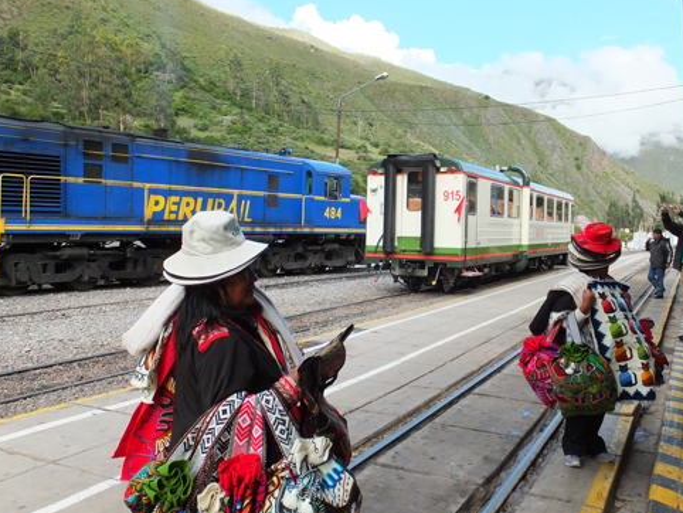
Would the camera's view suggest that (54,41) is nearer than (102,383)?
No

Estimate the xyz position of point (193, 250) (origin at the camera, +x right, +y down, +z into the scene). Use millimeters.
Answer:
(-555, -24, 2324)

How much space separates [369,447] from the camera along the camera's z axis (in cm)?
499

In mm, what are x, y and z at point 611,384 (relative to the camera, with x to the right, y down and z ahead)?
(1833, 870, 4041)

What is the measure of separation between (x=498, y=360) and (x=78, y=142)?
11934 millimetres

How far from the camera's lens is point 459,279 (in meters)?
15.8

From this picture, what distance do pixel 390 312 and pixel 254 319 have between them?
10.2 metres

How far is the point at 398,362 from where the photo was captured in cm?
791

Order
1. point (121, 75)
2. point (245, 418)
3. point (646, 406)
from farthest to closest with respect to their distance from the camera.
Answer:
point (121, 75), point (646, 406), point (245, 418)

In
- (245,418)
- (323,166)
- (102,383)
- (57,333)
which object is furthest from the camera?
(323,166)

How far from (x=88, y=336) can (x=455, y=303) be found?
7.61 metres

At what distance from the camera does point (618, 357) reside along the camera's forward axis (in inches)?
161

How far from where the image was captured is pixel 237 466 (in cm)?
186

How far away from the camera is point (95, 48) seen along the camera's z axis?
64.3 m

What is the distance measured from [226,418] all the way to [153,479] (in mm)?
276

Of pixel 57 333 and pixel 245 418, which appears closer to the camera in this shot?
pixel 245 418

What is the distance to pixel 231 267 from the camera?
223cm

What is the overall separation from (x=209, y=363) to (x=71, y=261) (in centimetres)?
1410

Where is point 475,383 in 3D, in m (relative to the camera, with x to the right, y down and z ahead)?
(1.53, 1.44, 6.86)

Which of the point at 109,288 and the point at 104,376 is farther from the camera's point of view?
the point at 109,288

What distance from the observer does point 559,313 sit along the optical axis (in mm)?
4160

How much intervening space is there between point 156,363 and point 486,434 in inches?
147

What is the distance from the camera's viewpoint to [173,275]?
2.23 meters
